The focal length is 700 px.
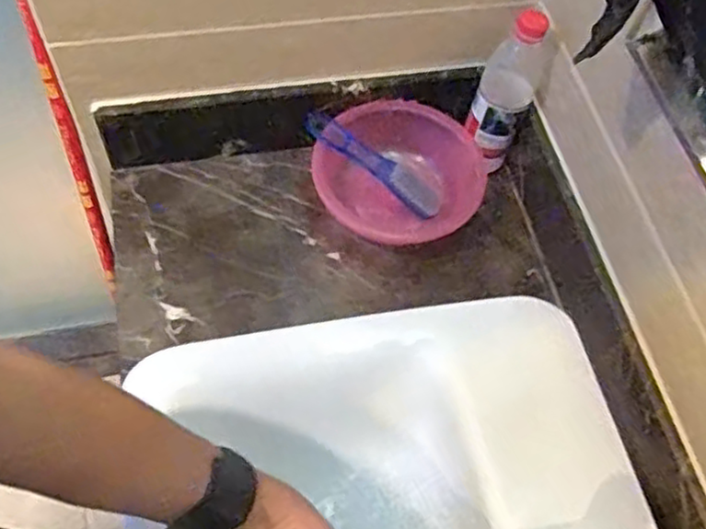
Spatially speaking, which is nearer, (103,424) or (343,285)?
(103,424)

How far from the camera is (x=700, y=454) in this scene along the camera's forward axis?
61.4 centimetres

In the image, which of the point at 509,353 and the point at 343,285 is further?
the point at 343,285

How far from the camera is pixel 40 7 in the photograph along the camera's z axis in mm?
688

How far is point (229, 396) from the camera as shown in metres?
0.666

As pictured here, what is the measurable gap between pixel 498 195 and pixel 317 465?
0.402 meters

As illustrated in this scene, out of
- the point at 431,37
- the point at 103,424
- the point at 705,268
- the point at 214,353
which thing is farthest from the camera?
the point at 431,37

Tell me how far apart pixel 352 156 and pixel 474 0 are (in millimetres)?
218

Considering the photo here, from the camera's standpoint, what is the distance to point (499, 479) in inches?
24.73

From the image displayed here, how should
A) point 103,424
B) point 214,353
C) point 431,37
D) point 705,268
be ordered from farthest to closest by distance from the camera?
1. point 431,37
2. point 214,353
3. point 705,268
4. point 103,424

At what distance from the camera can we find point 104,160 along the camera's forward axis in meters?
0.838

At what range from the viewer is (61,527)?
1.230 m

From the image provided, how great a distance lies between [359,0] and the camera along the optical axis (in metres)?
0.748

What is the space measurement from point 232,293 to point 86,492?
40.3cm

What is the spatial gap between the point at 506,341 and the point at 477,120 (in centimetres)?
29.1

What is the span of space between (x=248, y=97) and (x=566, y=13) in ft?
1.208

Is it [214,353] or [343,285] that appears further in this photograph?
[343,285]

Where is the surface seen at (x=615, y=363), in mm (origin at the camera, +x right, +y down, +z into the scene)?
(267, 101, 717)

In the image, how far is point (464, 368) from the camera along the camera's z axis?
0.677 m

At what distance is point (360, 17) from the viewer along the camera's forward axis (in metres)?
0.768

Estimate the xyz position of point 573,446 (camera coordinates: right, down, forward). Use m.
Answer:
(0.200, 0.165, 0.637)

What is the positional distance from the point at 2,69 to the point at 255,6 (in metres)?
0.397

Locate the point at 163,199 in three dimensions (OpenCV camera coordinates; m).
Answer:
(-0.228, -0.078, 0.843)
